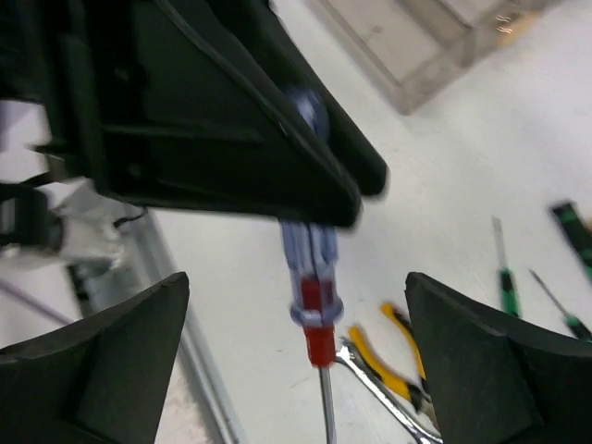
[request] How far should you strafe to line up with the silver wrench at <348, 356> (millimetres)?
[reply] right 51 mm
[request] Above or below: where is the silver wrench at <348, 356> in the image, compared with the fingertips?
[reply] below
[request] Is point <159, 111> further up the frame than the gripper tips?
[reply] yes
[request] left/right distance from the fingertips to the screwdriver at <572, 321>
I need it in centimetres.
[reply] right 23.2 cm
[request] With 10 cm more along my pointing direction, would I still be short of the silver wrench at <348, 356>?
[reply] no
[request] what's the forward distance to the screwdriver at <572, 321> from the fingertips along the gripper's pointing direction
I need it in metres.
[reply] approximately 0.058 m
